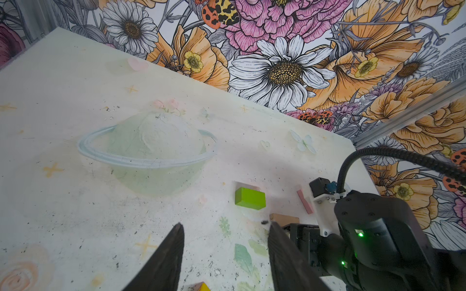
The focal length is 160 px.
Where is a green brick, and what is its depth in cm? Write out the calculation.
Pixel: (250, 198)
Opposite edges: (235, 195), (265, 202)
Apparent size = sqrt((265 - 235)^2 + (202 - 195)^2) = 31 px
Real size: about 6.7 cm
Distance from the camera = focal length * real size / apparent size = 160 * 6.7 / 31 = 34.6 cm
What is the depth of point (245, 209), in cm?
36.2
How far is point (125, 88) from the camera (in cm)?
39.3
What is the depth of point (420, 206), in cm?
59.3
